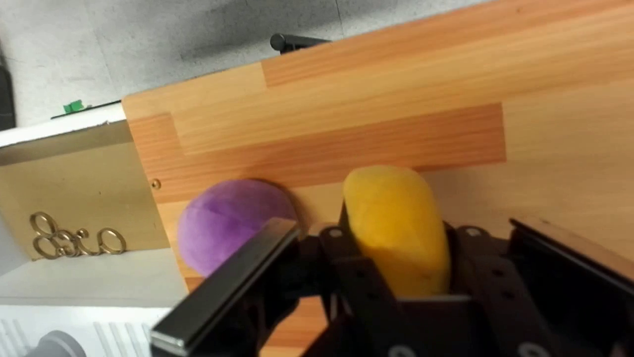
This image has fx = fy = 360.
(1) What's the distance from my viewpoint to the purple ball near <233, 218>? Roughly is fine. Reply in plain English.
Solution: 18 centimeters from the camera.
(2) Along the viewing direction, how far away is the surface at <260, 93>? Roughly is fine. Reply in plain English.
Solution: Roughly 21 centimeters from the viewpoint.
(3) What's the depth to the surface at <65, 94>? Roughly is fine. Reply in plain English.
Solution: The depth is 104 centimeters.
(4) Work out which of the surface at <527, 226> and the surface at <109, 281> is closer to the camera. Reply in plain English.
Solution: That would be the surface at <527, 226>.
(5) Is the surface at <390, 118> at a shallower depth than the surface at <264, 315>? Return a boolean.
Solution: False
